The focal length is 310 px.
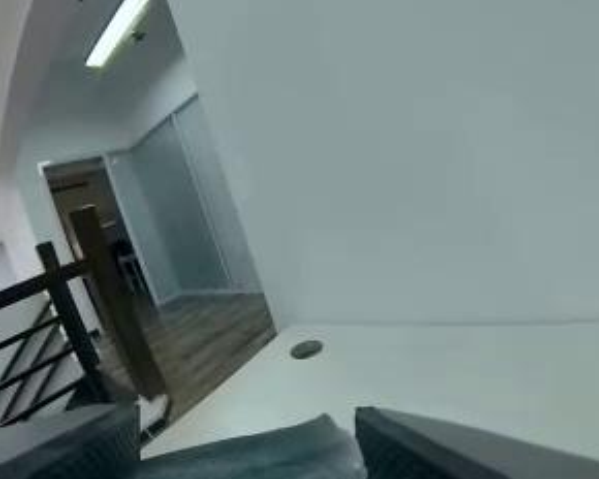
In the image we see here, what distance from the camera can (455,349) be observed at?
47.5 centimetres

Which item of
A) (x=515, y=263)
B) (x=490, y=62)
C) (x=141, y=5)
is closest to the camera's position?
(x=490, y=62)

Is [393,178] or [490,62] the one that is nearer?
[490,62]

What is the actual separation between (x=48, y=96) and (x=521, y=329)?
4859 millimetres

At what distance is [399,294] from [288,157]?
13.08 inches

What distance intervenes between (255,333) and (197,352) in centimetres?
60.6

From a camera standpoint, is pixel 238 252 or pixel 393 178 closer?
pixel 393 178

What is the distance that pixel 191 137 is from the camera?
3486mm

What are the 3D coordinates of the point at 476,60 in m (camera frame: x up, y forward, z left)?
(0.249, 0.390, -0.253)

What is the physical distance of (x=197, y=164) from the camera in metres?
3.600

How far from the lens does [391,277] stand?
570 mm

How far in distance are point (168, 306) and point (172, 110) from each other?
2.826 meters

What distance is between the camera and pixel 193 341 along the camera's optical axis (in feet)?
9.976

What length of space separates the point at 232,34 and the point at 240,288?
3.741 m

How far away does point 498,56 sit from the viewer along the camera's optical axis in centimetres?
37.2

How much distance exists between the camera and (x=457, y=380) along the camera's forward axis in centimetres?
40.7

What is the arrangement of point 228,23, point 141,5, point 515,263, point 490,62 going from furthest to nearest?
point 141,5, point 228,23, point 515,263, point 490,62

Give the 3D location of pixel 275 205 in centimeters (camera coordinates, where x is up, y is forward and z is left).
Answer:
(7.2, 64.9, 4.9)

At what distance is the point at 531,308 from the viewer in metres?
0.453

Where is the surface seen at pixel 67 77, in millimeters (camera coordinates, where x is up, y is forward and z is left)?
(2263, 3203, 3002)

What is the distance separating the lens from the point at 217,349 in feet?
9.062

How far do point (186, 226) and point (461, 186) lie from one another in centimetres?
403.9

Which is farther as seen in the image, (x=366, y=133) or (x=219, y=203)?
(x=219, y=203)
